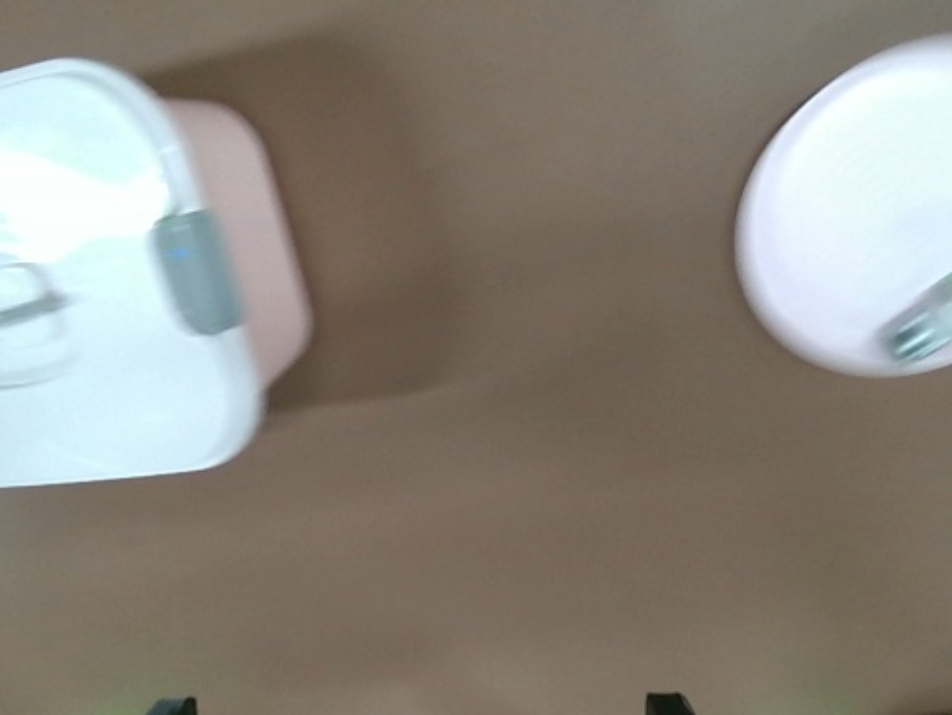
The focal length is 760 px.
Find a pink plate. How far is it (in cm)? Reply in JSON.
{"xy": [860, 177], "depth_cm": 44.3}
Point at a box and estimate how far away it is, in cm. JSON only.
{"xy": [28, 275], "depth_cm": 44.7}
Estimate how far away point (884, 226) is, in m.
0.45
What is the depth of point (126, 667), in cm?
81.7
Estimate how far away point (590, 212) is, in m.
0.50
